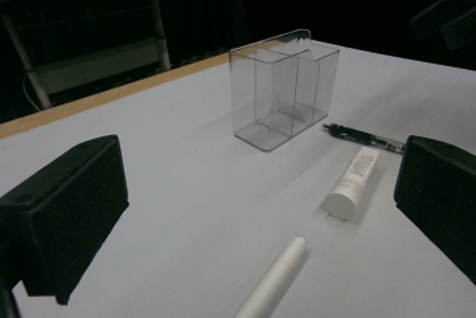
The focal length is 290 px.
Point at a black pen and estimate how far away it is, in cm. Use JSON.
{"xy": [362, 139], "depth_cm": 32.8}
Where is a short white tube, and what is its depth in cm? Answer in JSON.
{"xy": [353, 180], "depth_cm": 24.5}
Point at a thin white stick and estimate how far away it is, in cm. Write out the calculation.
Pixel: (278, 278)
Endpoints: (264, 274), (287, 291)
Apparent size = sqrt((287 - 264)^2 + (291 - 274)^2) = 29 px
True size: about 2.0 cm
Depth = focal length * true size / apparent size = 290 * 2.0 / 29 = 20.0 cm
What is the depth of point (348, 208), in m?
0.232
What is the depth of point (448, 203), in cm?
7.1
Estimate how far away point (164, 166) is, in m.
0.314
